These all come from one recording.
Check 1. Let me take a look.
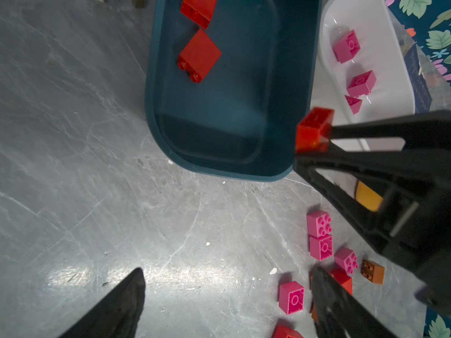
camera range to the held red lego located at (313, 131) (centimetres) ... 12.0
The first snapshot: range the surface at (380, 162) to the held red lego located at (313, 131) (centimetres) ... 4.0
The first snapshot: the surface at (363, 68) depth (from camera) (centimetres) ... 33.1
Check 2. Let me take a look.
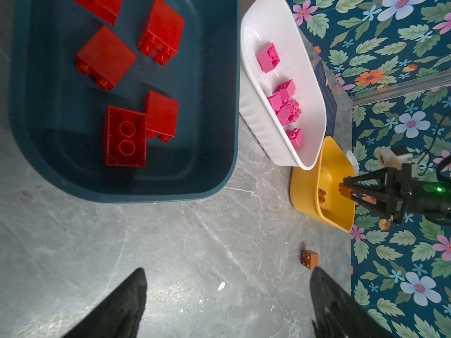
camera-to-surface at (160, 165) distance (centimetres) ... 21.4
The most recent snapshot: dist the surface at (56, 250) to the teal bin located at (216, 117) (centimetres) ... 18.5
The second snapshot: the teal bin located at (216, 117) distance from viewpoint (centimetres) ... 22.4
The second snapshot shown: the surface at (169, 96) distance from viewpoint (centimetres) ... 22.3
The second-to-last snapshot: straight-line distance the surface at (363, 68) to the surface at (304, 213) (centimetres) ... 26.9
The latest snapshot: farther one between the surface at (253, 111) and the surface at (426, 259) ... surface at (426, 259)
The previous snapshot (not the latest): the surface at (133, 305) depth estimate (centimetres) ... 8.6
